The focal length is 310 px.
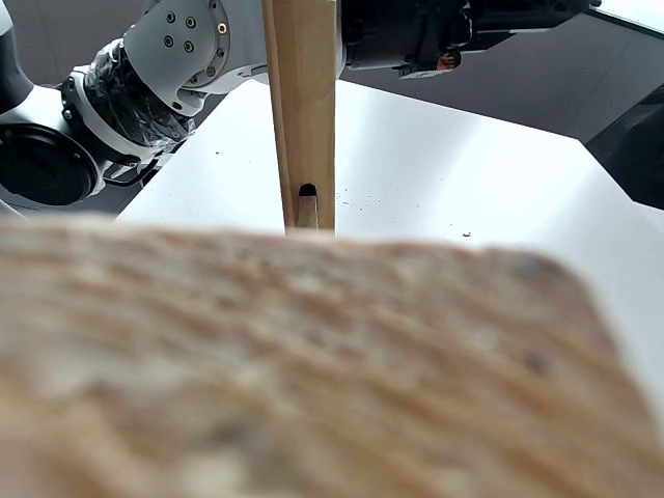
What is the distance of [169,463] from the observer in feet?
0.274

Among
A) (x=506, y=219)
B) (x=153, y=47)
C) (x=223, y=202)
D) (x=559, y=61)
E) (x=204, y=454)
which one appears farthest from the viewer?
(x=559, y=61)

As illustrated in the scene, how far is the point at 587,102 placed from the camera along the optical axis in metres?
1.183

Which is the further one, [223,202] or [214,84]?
[223,202]

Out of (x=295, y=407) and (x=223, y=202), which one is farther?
(x=223, y=202)

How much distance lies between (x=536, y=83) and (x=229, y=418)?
5.048 feet

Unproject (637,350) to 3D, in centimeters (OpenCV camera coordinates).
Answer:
(34.7, 9.0, 34.2)

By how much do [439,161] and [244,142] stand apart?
12.83 inches

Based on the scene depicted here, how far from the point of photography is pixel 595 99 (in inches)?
46.11

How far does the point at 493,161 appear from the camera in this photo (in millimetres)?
575

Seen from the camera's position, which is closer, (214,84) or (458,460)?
(458,460)

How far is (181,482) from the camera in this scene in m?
0.081

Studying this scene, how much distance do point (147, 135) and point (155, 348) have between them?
0.180 meters

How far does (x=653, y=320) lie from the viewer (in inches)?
14.83

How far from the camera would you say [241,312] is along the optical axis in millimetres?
136

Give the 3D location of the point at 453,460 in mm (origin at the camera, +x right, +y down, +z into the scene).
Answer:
(45, 65, 107)

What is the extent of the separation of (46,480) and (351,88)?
764 millimetres

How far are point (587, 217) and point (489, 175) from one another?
16.4 cm

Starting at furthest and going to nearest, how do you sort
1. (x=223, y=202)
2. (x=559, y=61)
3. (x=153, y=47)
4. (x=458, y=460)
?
(x=559, y=61), (x=223, y=202), (x=153, y=47), (x=458, y=460)

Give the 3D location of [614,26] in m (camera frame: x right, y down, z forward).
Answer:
(0.977, -0.804, 1.016)

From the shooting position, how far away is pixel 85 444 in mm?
83

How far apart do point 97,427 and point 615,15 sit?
1.638 metres

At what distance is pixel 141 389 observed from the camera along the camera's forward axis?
0.322 ft
